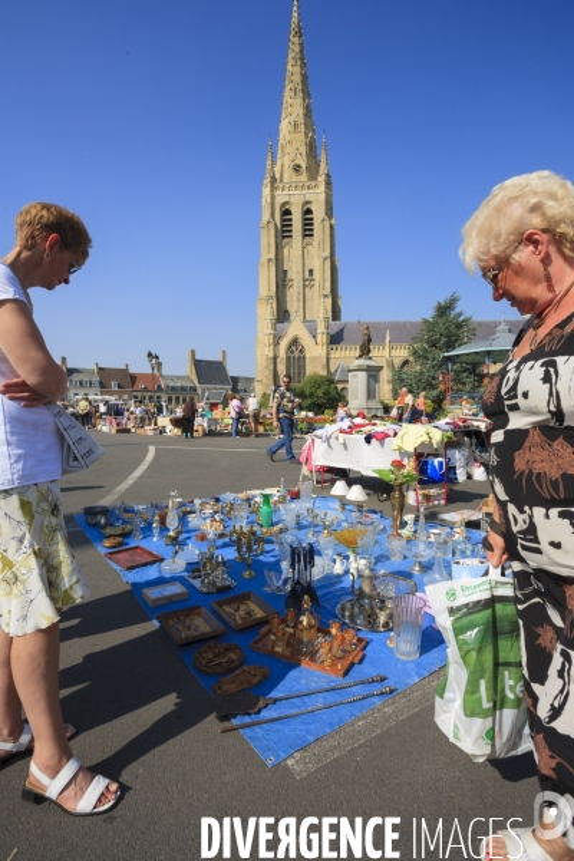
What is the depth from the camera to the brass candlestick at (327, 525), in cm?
600.6
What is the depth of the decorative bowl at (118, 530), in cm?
573.8
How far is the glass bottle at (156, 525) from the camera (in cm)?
559.0
